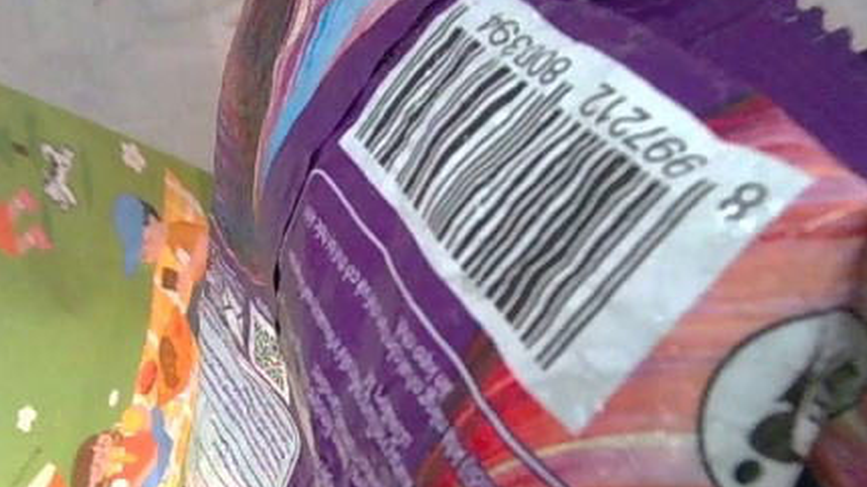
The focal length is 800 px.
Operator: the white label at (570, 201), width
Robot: 0.8 inches
